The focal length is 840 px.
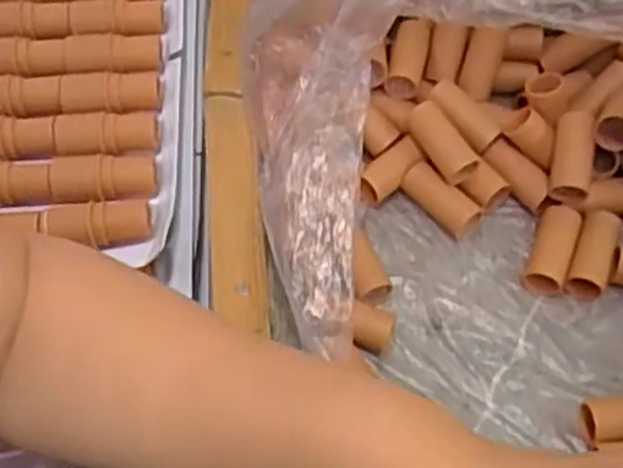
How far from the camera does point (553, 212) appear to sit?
0.47 metres

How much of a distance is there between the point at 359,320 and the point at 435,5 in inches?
6.62

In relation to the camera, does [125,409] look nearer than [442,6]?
Yes

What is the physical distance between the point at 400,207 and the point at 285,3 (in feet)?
0.43

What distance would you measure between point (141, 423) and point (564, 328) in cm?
23.2

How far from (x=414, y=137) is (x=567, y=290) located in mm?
118

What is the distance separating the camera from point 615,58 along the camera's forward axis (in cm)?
49.8

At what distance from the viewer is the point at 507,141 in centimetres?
47.4

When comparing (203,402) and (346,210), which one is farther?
(346,210)

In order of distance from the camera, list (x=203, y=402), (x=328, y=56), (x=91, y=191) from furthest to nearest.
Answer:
1. (x=91, y=191)
2. (x=328, y=56)
3. (x=203, y=402)

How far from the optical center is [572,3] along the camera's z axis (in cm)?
43.0

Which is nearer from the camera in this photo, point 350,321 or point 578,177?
point 350,321

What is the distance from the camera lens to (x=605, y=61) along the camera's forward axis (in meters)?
0.50

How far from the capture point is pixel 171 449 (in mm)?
335

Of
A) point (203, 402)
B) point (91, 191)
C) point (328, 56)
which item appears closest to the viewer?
point (203, 402)

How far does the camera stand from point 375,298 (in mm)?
436

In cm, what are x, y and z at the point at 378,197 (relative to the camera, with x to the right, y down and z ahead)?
(3.8, -2.0, 47.6)

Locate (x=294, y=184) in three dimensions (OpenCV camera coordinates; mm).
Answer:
(-9, -25, 430)

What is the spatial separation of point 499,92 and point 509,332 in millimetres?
160

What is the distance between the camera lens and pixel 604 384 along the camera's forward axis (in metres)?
0.43

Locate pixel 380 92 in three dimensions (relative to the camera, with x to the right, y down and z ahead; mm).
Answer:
(40, -82, 493)

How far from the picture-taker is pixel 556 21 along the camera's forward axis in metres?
0.44

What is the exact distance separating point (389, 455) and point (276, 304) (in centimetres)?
14.9
